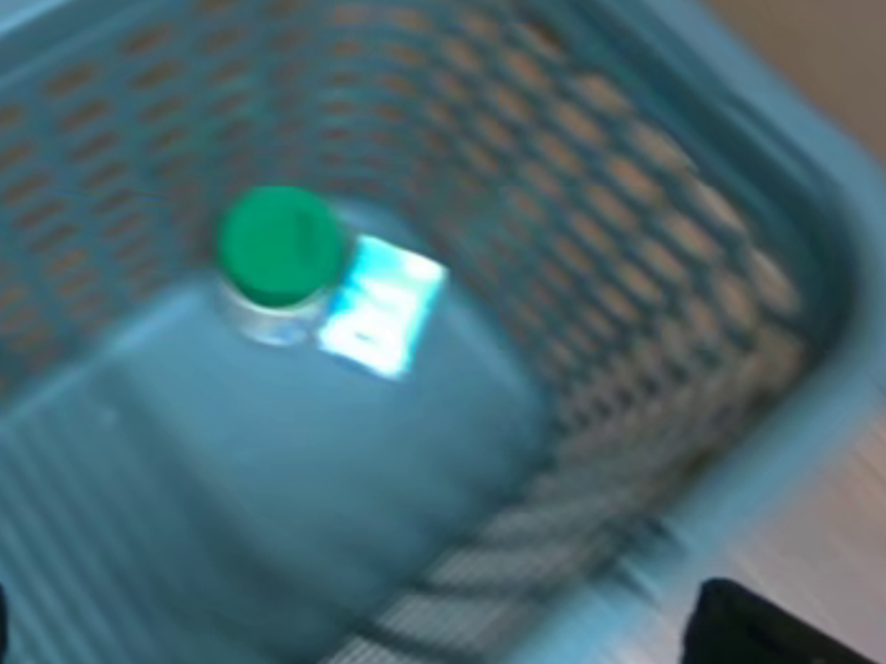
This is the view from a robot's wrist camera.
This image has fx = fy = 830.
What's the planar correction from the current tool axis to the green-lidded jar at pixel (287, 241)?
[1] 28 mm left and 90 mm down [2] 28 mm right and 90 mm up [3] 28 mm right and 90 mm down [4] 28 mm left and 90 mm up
1

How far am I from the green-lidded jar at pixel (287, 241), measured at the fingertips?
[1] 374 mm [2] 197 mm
1

